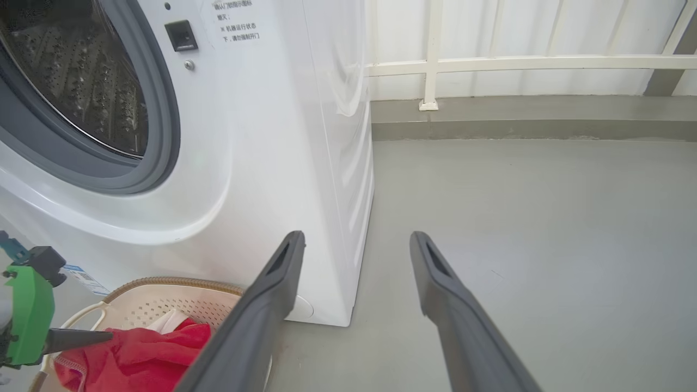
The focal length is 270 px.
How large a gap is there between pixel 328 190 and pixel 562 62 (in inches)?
38.32

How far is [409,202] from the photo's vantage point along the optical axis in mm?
699

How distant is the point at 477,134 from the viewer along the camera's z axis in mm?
905

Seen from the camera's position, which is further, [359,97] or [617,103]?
[617,103]

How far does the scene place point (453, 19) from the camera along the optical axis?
846mm

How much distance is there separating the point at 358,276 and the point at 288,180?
0.999 ft

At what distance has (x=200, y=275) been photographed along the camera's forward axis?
40.6 cm

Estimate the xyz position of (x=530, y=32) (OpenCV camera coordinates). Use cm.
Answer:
(59.5, -52.1, 83.4)

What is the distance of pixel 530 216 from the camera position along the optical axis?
1.994ft

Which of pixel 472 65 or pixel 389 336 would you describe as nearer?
pixel 389 336

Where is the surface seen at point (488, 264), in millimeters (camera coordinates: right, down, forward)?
(282, 141, 524)

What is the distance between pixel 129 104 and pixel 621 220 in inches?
42.14

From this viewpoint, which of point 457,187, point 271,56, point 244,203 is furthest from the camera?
point 457,187

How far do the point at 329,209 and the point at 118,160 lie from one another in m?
0.343

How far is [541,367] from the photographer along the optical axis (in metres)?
0.374

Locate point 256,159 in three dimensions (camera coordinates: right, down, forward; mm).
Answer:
(-82, -32, 248)

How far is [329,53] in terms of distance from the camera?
27.0 cm

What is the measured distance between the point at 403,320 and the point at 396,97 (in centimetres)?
82.6

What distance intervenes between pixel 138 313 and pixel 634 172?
3.847 ft

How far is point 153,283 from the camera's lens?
0.421 m

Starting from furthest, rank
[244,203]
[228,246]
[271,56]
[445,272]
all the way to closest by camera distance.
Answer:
[228,246] > [244,203] > [271,56] > [445,272]

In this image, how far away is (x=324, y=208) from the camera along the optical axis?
0.277 m

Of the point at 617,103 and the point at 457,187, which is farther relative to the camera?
the point at 617,103
